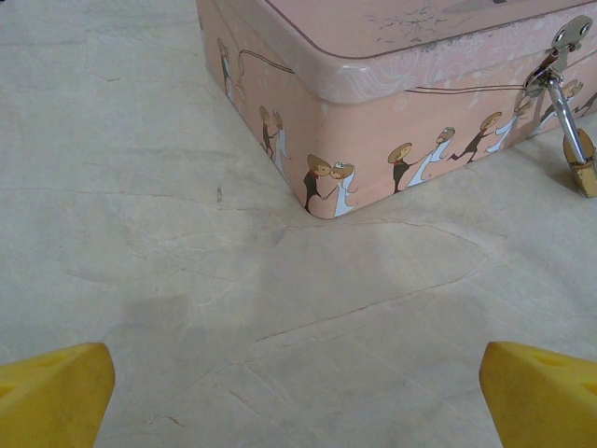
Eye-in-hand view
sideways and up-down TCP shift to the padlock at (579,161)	right: 148 mm, then up: 20 mm
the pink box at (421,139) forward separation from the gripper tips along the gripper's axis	102 mm
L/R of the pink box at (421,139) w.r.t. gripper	right
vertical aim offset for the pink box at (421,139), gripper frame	up: 34 mm
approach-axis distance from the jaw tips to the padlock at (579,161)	114 mm
